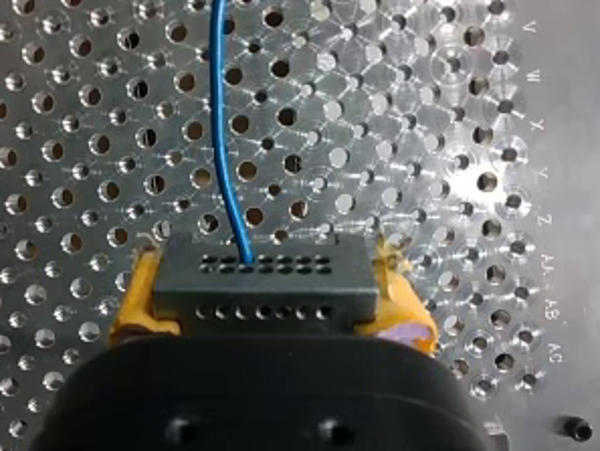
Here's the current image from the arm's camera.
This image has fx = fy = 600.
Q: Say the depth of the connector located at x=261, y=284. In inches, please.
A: 4.4
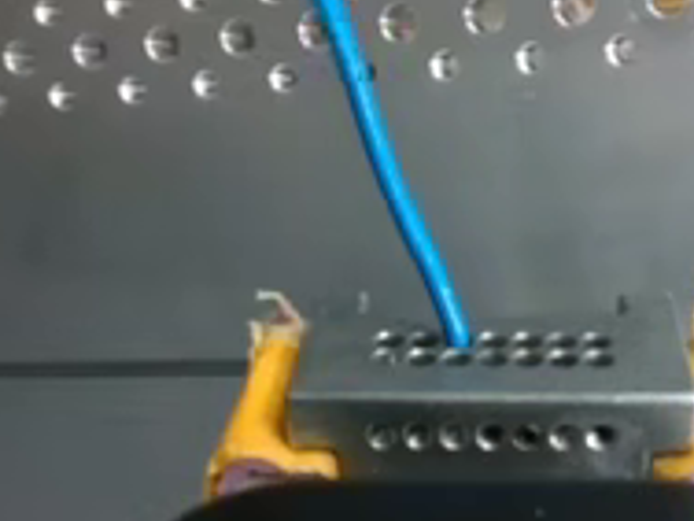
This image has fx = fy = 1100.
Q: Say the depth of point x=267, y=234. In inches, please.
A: 10.8
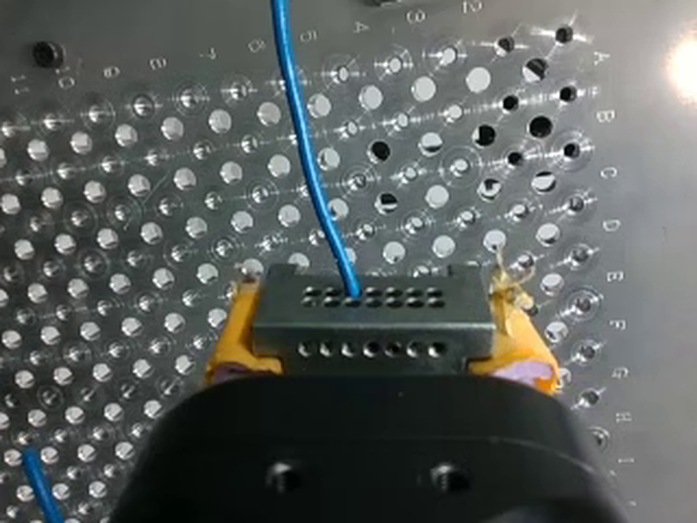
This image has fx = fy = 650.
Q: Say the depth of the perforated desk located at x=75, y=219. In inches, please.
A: 11.2
